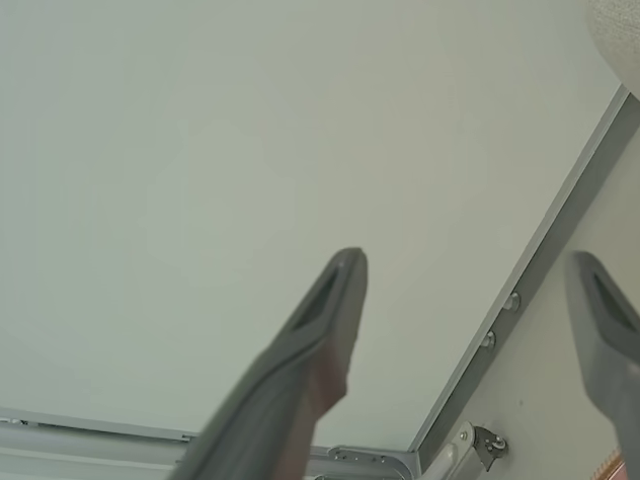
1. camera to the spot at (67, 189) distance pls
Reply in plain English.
Maybe 0.701 metres.
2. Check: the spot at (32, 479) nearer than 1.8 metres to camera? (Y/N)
Y
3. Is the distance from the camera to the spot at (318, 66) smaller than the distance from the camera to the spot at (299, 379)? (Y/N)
N
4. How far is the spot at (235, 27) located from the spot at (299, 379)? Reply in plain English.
That's roughly 0.585 metres.
